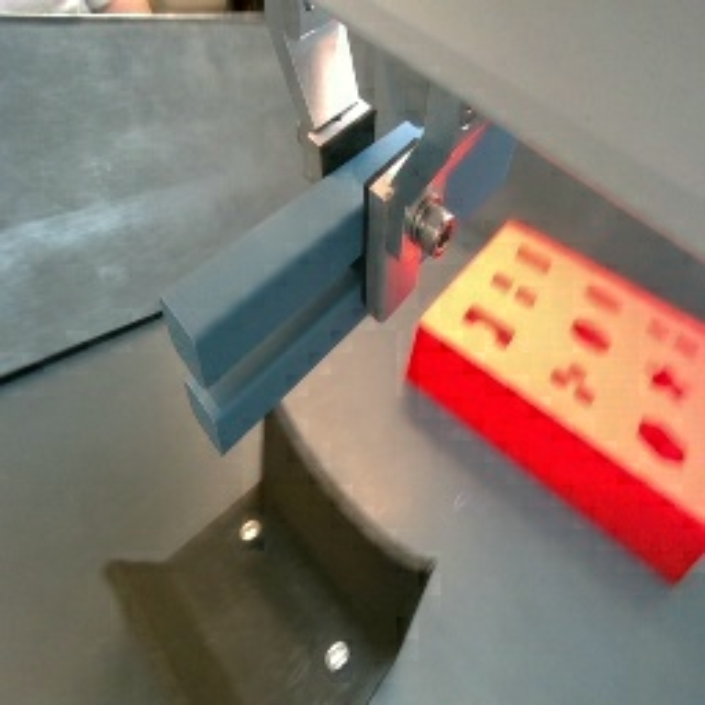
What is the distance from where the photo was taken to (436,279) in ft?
1.663

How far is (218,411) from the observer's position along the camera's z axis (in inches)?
4.76

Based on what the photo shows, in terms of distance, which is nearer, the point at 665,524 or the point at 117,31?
the point at 665,524

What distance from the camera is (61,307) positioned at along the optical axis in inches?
13.18

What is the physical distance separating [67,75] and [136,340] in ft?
0.584

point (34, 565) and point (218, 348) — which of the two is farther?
point (34, 565)

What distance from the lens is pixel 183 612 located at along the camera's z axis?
229 mm

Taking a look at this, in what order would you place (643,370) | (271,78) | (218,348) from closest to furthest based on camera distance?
(218,348)
(643,370)
(271,78)

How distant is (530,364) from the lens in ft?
1.140

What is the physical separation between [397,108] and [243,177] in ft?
0.937

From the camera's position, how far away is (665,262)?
0.463 m

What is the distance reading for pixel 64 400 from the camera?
312 millimetres

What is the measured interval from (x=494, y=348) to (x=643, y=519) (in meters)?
0.137

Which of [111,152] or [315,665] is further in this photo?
[111,152]

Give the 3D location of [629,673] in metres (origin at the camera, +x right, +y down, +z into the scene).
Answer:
(0.175, 0.148, 0.262)

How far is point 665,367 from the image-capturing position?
378mm

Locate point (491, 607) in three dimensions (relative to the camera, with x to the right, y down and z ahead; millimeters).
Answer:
(94, 122, 273)

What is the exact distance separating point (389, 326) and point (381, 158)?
298mm

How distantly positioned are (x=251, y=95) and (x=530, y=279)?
1.091 feet

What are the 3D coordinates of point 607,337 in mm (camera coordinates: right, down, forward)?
(242, -10, 393)

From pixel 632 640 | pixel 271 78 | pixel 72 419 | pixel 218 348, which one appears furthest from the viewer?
pixel 271 78

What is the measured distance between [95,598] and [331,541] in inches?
5.25

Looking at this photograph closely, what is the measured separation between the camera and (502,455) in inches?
13.91
